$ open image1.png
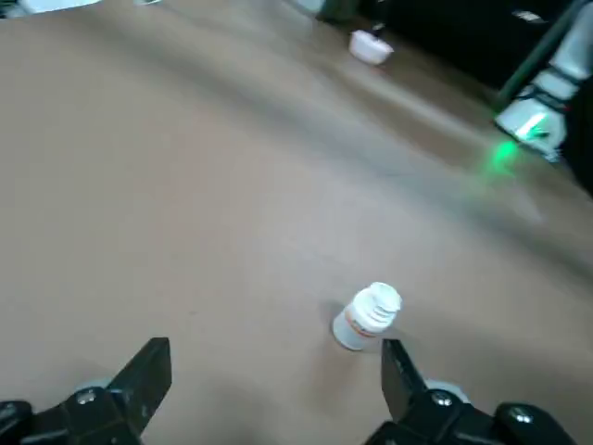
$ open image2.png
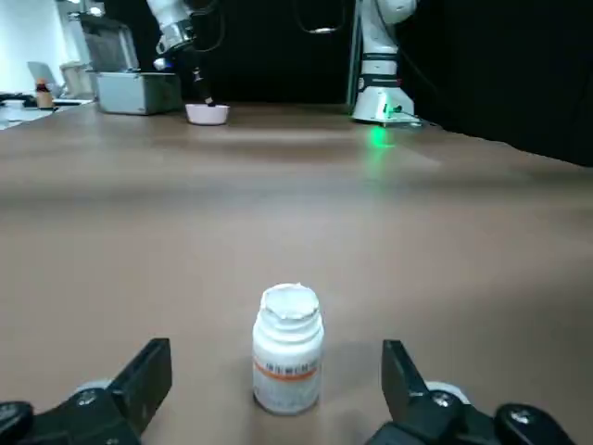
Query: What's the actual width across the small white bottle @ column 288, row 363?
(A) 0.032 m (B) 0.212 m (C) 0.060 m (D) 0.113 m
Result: (A)
